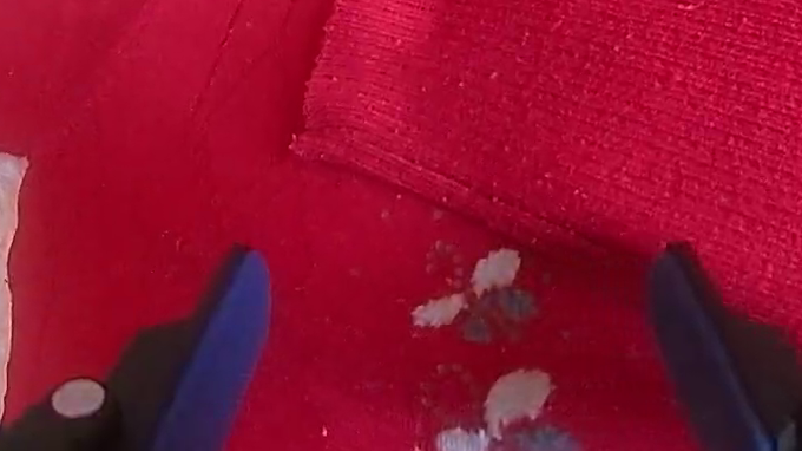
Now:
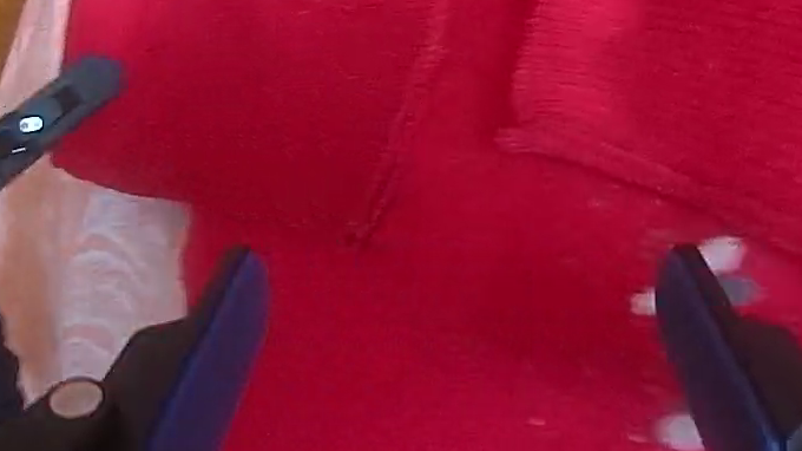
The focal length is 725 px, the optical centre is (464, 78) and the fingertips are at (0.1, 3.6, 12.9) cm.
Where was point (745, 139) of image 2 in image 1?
[528, 152]
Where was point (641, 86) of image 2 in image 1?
[429, 96]
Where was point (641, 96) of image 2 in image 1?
[428, 106]
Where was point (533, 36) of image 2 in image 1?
[329, 44]
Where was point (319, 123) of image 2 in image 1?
[130, 128]
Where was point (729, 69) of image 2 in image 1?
[515, 80]
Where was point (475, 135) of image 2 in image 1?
[269, 142]
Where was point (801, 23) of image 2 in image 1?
[590, 34]
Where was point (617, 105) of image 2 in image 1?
[405, 115]
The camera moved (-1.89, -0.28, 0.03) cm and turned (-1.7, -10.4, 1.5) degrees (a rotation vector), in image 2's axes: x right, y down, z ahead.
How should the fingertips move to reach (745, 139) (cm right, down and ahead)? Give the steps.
Same point in image 1: (528, 152)
Lens distortion: too large to triangulate
Estimated depth ≈ 14.3 cm
Right of the camera ≈ 5.9 cm
Down from the camera ≈ 1.3 cm
Offset = (right, down, depth) - fingertips = (5.9, 1.3, 14.3) - (0.1, 3.6, 12.9) = (5.8, -2.3, 1.4) cm
Is that point where the fingertips would close? no
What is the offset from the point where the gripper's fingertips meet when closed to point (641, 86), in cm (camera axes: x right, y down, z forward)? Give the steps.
Same point in image 1: (429, 96)
Lens distortion: small
Corrected for the turn = (429, 96) rotated by (1.7, 10.4, -1.5) degrees = (561, 74)
Parallax in x = 561 - 641 = -80 px
Pixels from centre = 561 - 464 = 97 px
Depth = (focal length * move right - pixels from centre * move ahead) / parallax = (725 * (-1.89) - 97 * 0.03) / (-80) = (-1370.25 - 2.91) / (-80) = -1373.16 / (-80) = 17.2 cm
Right of the camera = (x - centre x) * depth / focal length = (641 - 464) * 17.2 / 725 = 4.2 cm
Down from the camera = (y - centre y) * depth / focal length = (86 - 78) * 17.2 / 725 = 0.2 cm
Offset = (right, down, depth) - fingertips = (4.2, 0.2, 17.2) - (0.1, 3.6, 12.9) = (4.1, -3.4, 4.3) cm
Is that point where the fingertips would close? no
